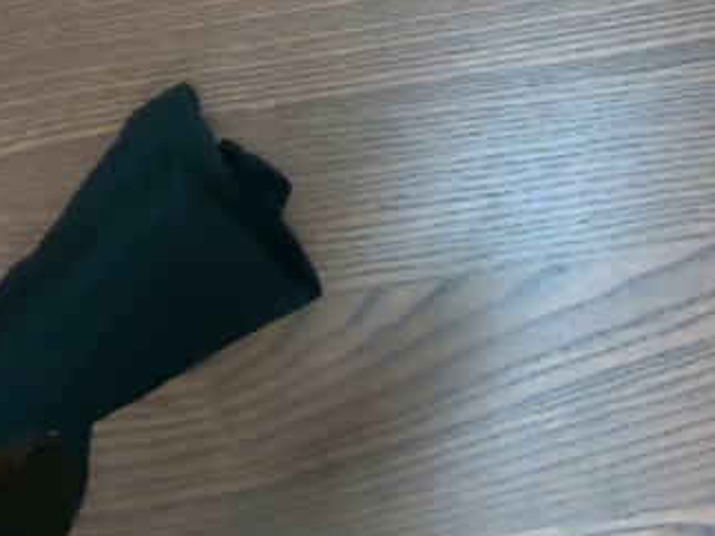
* **the black garment @ 167,269 left/right of gripper:** Left.
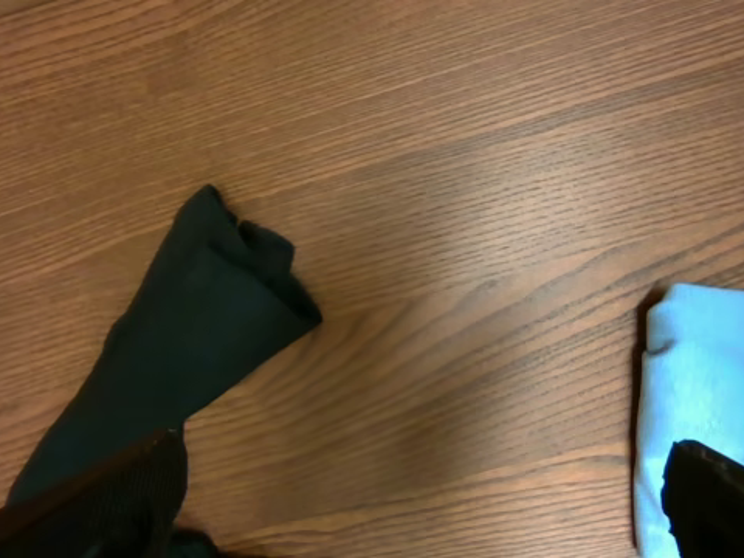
* **the blue cloth @ 741,358 left/right of gripper:** Right.
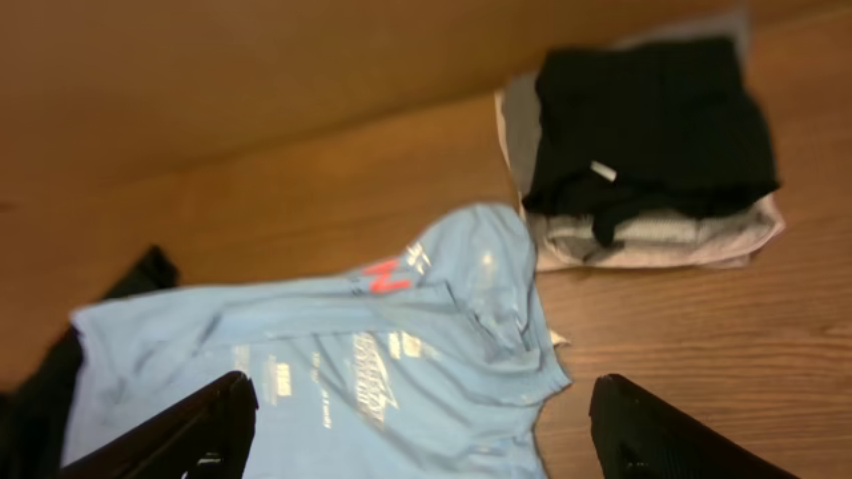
* **the black garment @ 652,113 left/right of gripper:** Right.
